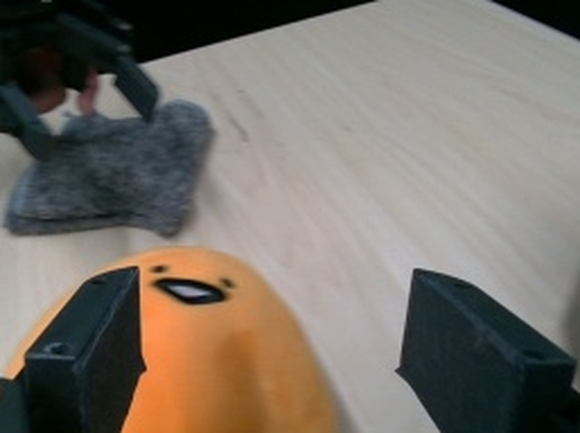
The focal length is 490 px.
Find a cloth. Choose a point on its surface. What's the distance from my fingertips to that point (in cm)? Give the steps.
Where the fingertips would meet: pixel (264, 295), depth ≈ 11.2 cm
Cloth: pixel (113, 181), depth ≈ 34.5 cm
Forward = object depth - fingertip depth = 34.5 - 11.2 = 23.3 cm
Right of the fingertips ≈ -8.7 cm
Down from the fingertips ≈ -6.6 cm
Straight-line distance = √(forward² + right² + down²) = √(23.3² + (-8.7)² + (-6.6)²) = 25.7 cm
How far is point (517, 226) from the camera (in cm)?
31.4
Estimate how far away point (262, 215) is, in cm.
35.2
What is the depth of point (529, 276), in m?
0.287
